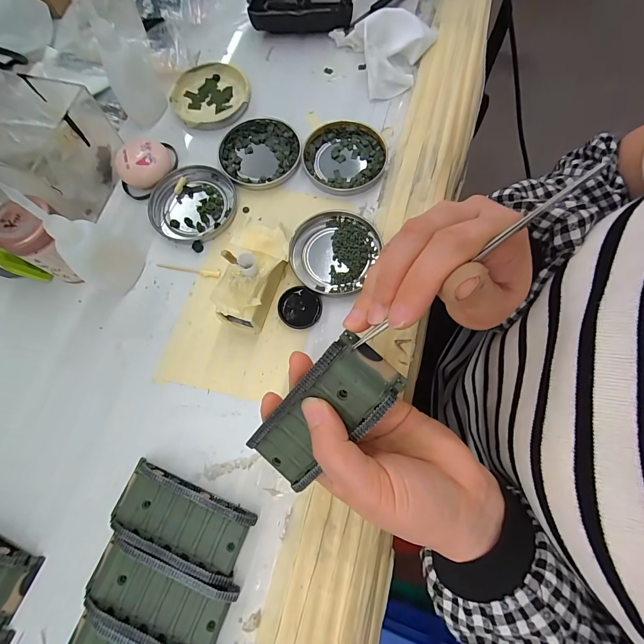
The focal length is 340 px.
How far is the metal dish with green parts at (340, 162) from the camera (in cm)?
32.4
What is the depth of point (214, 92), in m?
0.346
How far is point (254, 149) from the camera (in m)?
0.326
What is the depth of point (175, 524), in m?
0.227
